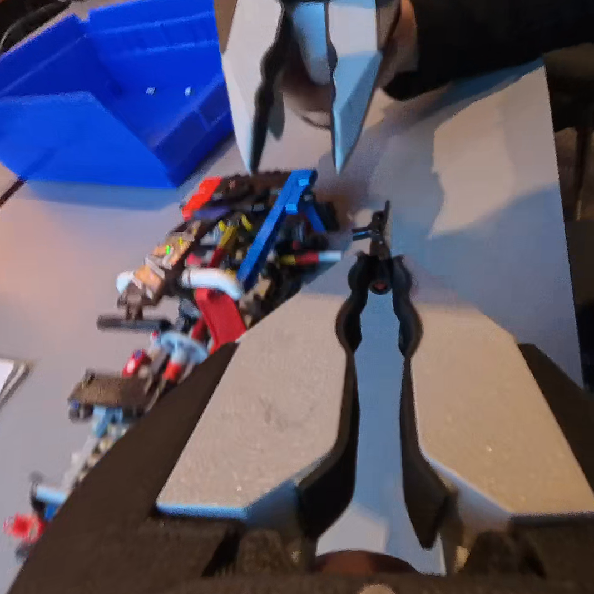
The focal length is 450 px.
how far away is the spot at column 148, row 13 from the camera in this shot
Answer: 55.5 cm
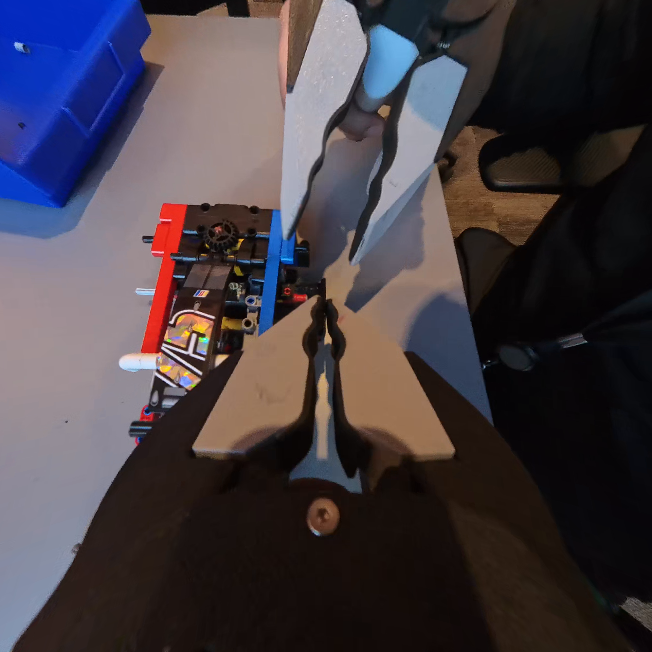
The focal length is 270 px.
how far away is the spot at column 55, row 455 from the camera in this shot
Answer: 17.6 cm
